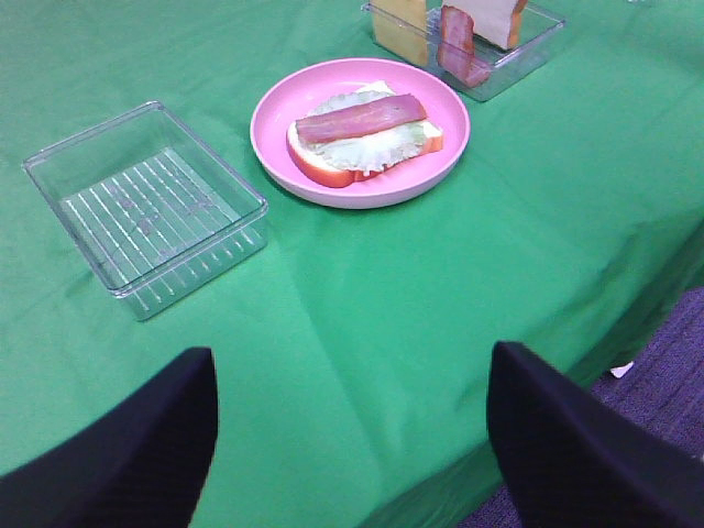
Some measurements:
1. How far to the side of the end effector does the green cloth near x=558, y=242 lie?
180 millimeters right
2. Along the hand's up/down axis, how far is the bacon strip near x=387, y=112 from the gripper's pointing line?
1 millimeter up
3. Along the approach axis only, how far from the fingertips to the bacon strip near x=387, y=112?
approx. 432 millimeters
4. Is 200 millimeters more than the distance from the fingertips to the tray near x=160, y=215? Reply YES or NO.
NO
